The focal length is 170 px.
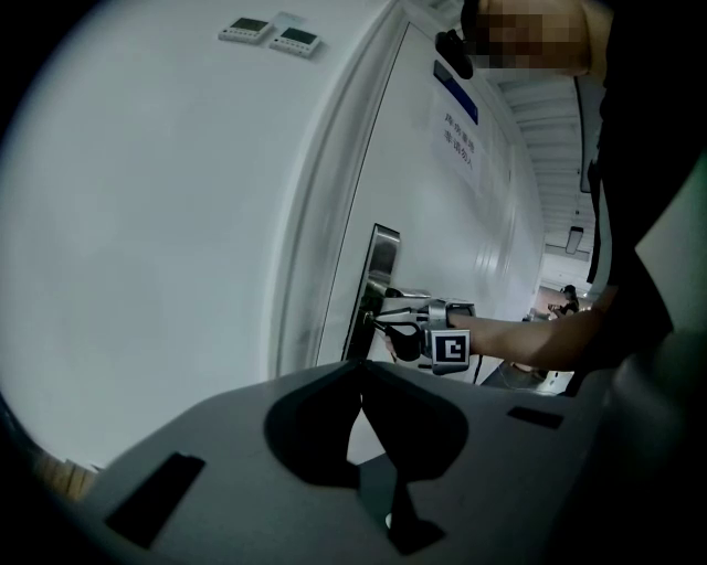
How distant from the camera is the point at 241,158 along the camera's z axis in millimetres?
186

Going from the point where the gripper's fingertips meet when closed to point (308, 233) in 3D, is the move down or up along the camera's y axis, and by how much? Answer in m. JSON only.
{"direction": "up", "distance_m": 0.128}

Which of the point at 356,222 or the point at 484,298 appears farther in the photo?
the point at 484,298

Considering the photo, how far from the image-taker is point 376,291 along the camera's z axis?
0.36 meters

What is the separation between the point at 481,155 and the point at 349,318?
79.6 centimetres

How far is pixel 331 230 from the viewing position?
283mm

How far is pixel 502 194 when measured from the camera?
628 millimetres

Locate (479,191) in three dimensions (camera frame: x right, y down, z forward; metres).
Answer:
(0.475, -0.345, 0.511)

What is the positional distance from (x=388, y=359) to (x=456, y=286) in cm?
34.7

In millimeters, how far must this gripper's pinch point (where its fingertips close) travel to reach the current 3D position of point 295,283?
186

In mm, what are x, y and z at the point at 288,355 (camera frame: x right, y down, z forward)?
(-126, 140, 282)

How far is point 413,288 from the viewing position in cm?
42.9

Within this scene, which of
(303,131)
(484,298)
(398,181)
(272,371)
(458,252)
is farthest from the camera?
(484,298)

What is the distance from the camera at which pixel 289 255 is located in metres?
0.24

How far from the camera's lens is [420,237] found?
1.317ft

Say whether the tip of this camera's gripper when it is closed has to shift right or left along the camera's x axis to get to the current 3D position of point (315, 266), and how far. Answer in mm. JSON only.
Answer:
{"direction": "left", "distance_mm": 78}

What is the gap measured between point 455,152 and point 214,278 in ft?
2.27

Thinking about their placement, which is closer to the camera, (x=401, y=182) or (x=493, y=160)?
(x=401, y=182)

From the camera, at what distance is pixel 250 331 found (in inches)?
9.62

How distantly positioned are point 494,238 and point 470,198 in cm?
31.3

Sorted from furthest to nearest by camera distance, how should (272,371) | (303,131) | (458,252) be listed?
(458,252), (272,371), (303,131)

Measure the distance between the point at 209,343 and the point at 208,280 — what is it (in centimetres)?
11.0

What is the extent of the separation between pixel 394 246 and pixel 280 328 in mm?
283

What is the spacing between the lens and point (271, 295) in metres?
0.24

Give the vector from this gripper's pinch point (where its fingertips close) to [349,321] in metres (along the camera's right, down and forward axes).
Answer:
(-0.023, 0.037, 0.248)

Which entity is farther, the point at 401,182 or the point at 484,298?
the point at 484,298

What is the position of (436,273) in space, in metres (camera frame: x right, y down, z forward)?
(0.237, -0.022, 0.464)
